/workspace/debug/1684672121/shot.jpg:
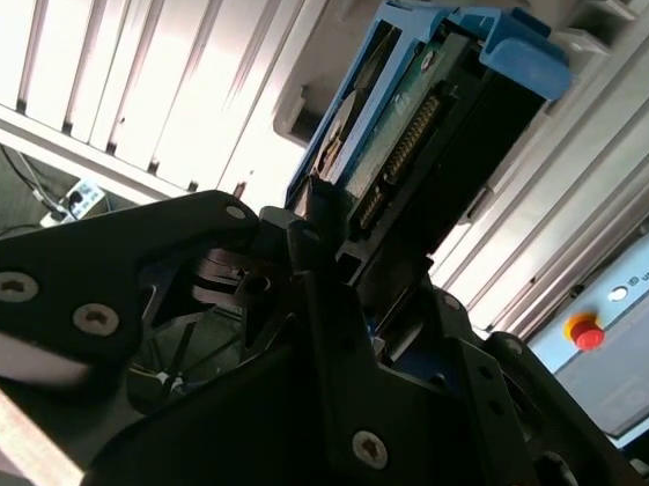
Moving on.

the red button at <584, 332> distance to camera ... 45.0 centimetres
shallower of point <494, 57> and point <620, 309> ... point <494, 57>
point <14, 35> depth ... 37.5 centimetres
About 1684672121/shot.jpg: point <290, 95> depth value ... 39.2 centimetres
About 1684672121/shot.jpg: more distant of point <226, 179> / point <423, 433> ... point <226, 179>
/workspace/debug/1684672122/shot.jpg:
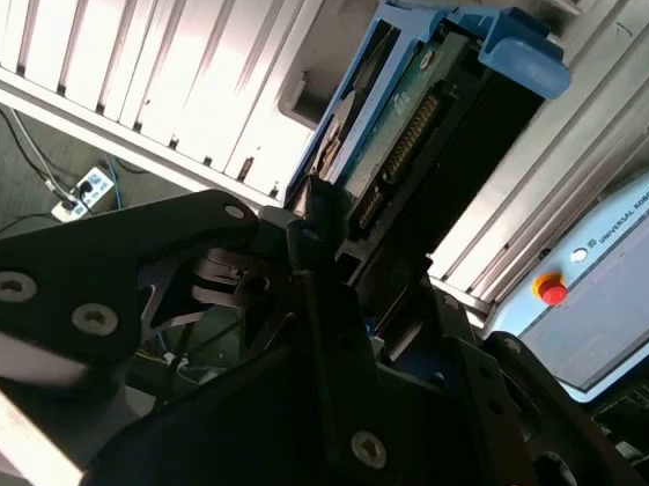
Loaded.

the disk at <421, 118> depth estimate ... 11.2 centimetres
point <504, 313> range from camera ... 55.9 centimetres
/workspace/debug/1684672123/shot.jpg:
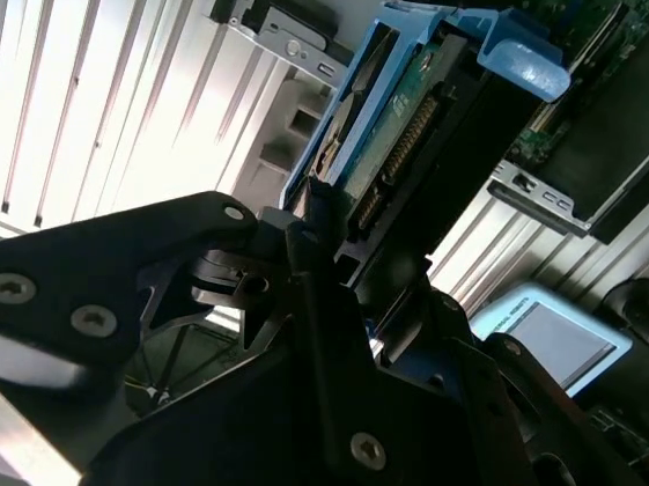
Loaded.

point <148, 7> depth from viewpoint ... 45.6 centimetres
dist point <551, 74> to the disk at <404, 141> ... 3.6 centimetres
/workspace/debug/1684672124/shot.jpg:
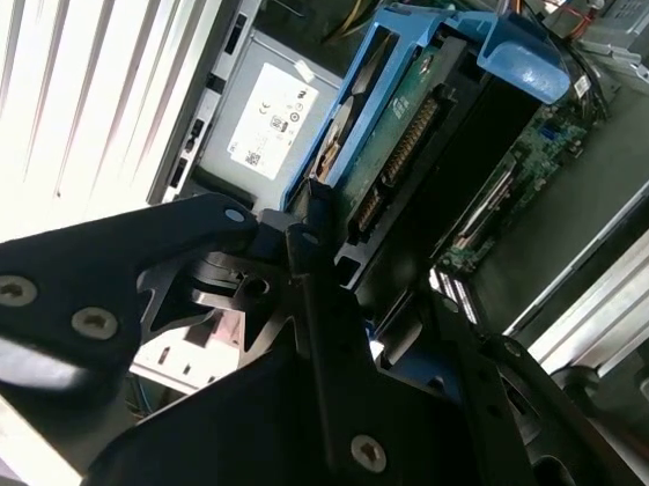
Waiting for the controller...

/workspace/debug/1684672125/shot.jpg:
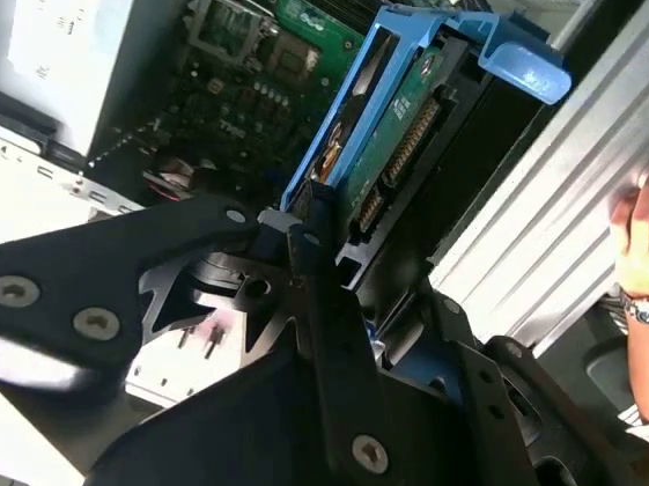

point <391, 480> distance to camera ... 6.1 centimetres
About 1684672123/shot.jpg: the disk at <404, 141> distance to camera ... 11.7 centimetres
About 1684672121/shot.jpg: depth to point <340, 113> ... 21.0 centimetres
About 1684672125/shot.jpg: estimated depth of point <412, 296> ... 12.7 centimetres
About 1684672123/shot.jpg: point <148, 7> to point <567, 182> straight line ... 44.8 centimetres
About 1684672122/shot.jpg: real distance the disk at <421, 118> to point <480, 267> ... 49.7 centimetres
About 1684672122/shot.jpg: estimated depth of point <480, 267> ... 57.5 centimetres
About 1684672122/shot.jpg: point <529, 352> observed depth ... 11.8 centimetres
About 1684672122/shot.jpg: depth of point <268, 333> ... 9.9 centimetres
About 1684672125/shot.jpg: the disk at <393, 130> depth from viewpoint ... 13.1 centimetres
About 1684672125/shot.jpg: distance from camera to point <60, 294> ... 6.9 centimetres
